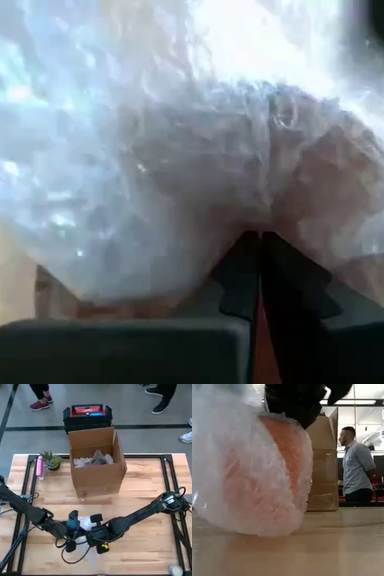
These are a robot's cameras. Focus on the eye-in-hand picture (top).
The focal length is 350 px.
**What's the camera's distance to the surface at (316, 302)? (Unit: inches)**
Its depth is about 2.4 inches.

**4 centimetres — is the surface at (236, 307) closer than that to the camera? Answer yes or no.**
No.

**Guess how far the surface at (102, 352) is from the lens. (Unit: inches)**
Close to 1.5 inches.

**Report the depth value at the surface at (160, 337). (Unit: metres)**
Close to 0.036 metres.

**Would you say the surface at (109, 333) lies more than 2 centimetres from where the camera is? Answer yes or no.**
Yes.

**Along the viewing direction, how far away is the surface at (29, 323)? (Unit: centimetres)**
The surface at (29, 323) sits about 3.8 centimetres away.

